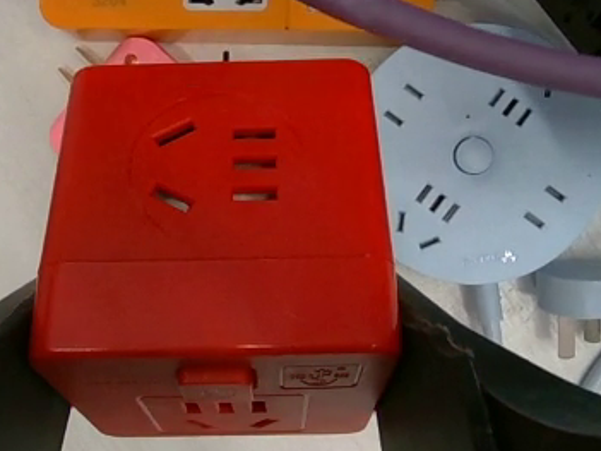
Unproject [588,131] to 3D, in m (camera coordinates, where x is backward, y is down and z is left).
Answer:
(-0.256, -0.035, -0.107)

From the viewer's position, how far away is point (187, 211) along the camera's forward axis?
112mm

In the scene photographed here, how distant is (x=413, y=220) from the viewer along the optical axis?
265mm

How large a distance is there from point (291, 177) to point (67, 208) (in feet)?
0.127

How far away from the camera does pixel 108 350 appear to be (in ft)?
0.330

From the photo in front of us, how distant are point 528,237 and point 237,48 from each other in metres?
0.143

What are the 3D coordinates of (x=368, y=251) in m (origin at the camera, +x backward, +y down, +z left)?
(-0.110, 0.004, -0.011)

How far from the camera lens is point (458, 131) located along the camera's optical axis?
25.9 centimetres

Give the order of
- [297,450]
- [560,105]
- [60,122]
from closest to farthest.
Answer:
1. [560,105]
2. [60,122]
3. [297,450]

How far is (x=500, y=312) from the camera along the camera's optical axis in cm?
28.9

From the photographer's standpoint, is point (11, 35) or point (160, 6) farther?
point (11, 35)

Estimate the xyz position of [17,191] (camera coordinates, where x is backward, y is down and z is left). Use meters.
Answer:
(-0.305, -0.016, 0.132)

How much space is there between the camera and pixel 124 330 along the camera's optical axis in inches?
4.02

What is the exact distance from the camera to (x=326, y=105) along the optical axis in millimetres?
124

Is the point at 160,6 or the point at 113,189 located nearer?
the point at 113,189

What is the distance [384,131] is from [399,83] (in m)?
0.019

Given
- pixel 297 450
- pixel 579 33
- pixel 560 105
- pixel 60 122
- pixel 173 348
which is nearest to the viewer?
pixel 173 348

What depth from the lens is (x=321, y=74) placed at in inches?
5.01

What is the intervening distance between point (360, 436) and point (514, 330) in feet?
0.269

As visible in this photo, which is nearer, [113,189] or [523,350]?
[113,189]

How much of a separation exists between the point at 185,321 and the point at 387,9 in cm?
5.8

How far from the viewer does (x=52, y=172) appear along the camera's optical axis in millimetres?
303

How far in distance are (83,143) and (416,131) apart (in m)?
0.167
